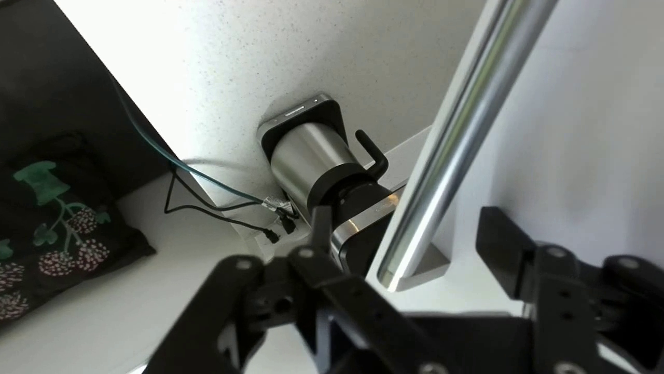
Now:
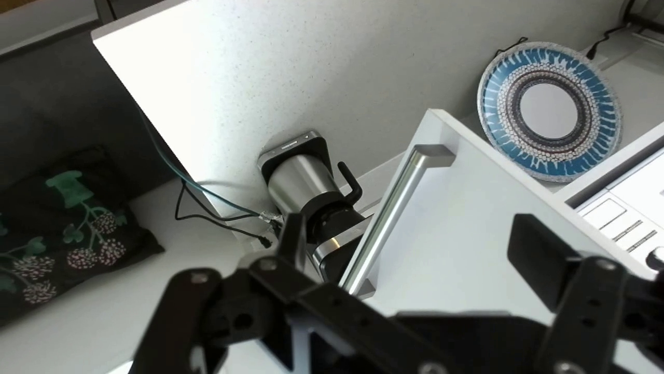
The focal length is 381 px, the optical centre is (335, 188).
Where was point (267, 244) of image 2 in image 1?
[275, 238]
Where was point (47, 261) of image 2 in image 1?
[15, 268]
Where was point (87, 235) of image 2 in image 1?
[62, 235]
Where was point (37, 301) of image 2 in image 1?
[6, 316]
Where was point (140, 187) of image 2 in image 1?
[129, 182]
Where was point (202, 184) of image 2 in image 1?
[189, 163]
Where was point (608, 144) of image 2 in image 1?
out of view
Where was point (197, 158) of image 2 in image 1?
[180, 128]
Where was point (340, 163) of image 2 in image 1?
[358, 131]
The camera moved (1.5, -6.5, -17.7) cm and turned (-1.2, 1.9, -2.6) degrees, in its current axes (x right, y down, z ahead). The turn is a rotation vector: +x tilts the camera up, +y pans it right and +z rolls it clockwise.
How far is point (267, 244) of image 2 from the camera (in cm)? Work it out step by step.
Same point in image 1: (275, 238)
Lens distortion: small
Without the rotation = (275, 238) rotated by (1.2, -1.9, 2.6) degrees = (260, 227)
Shift in y = 227 − 244 = -17 px
Pixels from centre = 227 − 188 = 39 px
Depth = (focal length × move down − pixels from centre × move ahead) ÷ shift = (381 × (-6.5) − 39 × (-17.7)) ÷ (-17) = (-2476.5 − (-690.3)) ÷ (-17) = -1786.2 ÷ (-17) = 105.1 cm
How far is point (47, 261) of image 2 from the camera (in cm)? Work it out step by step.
Same point in image 1: (15, 268)
Lens distortion: small
Without the rotation = (15, 268) rotated by (1.2, -1.9, 2.6) degrees = (-9, 247)
Shift in x = -9 − 47 = -56 px
Pixels from centre = -9 − 335 = -344 px
Depth = (focal length × move right − pixels from centre × move ahead) ÷ shift = (381 × 1.5 − (-344) × (-17.7)) ÷ (-56) = (571.5 − 6088.8) ÷ (-56) = -5517.3 ÷ (-56) = 98.5 cm
